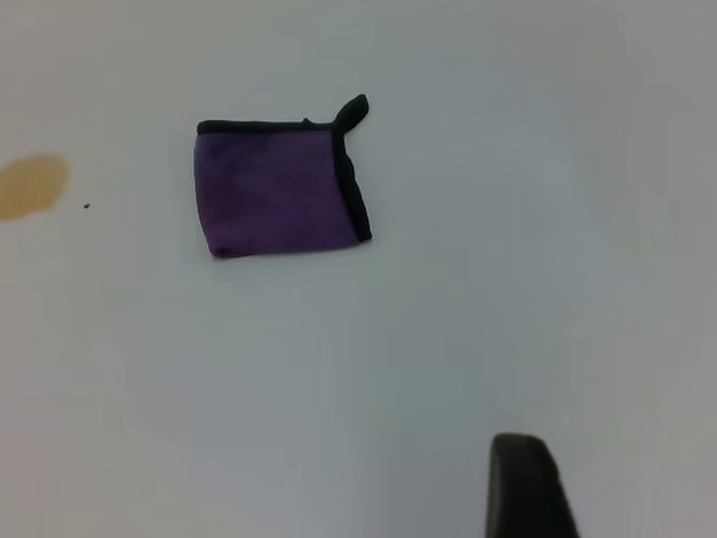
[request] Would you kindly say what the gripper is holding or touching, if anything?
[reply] Nothing that can be seen
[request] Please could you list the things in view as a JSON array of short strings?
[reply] ["folded cloth", "pale surface", "oval mark", "small dark speck", "dark gripper finger"]
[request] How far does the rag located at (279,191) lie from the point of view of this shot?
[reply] 0.579 m
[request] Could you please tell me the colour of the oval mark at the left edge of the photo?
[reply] Yellowish tan
